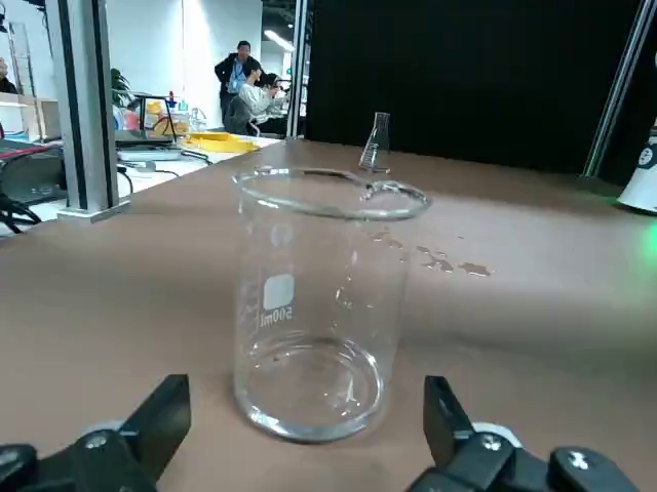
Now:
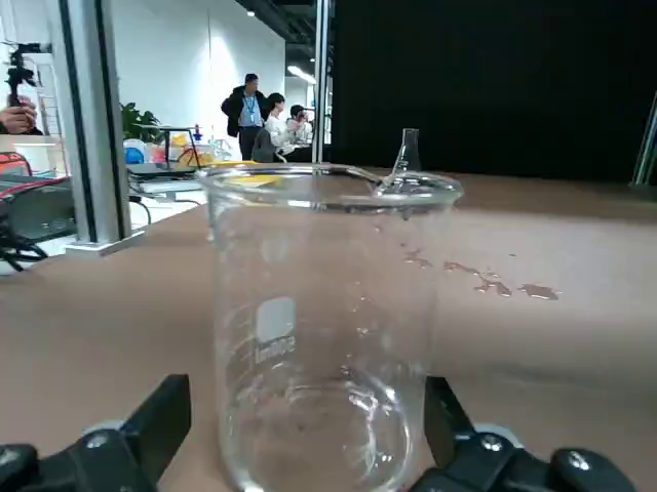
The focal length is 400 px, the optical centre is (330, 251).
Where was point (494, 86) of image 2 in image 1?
[465, 73]
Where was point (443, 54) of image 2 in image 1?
[420, 37]
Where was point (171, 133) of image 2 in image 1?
[147, 100]
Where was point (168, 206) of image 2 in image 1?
[148, 176]
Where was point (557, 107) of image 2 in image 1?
[523, 97]
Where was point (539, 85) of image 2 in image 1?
[507, 75]
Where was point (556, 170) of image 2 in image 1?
[517, 158]
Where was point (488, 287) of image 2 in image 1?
[434, 264]
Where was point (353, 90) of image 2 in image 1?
[330, 66]
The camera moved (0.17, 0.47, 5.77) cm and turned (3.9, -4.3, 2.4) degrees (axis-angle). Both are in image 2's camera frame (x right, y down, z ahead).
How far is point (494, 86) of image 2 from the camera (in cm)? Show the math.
Same point in image 1: (465, 73)
Lens distortion: small
Without the rotation = (465, 73) rotated by (-3.9, 4.3, -2.4) degrees = (488, 94)
Disparity in y = 94 - 86 = 8 px, too small to triangulate
Estimated depth ~ 139.0 cm
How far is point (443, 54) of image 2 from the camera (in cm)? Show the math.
Same point in image 1: (420, 37)
Lens distortion: small
Without the rotation = (420, 37) rotated by (-3.9, 4.3, -2.4) degrees = (440, 63)
Disparity in y = 63 - 54 = 9 px, too small to triangulate
Estimated depth ~ 138.7 cm
